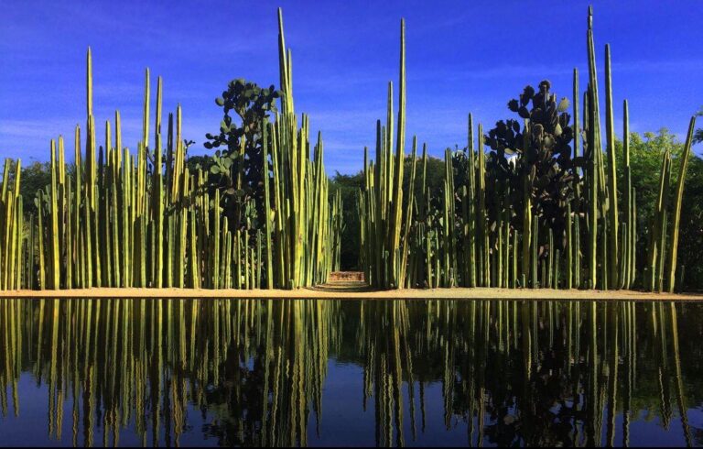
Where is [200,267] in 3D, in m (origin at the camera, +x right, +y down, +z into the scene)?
(-2.80, 0.79, 12.80)

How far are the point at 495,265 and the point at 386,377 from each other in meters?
8.33

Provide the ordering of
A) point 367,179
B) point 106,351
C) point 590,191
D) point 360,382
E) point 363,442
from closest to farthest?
point 363,442 → point 360,382 → point 106,351 → point 590,191 → point 367,179

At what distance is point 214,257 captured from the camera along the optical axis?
41.0 feet

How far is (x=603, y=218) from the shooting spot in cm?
1238

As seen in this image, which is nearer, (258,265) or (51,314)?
(51,314)

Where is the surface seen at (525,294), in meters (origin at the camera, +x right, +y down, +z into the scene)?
(2.97, 1.19, 11.69)

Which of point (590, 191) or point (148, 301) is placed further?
point (590, 191)

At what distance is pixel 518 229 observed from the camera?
537 inches

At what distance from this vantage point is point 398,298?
11.5 metres

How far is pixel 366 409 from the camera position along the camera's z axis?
4.05 metres

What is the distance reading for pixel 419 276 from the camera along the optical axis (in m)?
12.8

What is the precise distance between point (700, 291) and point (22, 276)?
12711mm

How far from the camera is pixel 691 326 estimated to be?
25.6 feet

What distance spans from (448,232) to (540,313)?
4.05 meters

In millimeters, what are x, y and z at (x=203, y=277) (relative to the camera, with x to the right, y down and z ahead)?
(-2763, 984, 12844)

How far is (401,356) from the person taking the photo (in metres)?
5.67

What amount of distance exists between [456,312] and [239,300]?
3553 mm

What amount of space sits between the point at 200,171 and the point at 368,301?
4493 mm

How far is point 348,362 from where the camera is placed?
5527 millimetres

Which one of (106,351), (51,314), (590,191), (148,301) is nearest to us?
(106,351)

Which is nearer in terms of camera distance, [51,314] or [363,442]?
[363,442]

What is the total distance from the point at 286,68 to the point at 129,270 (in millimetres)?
4585
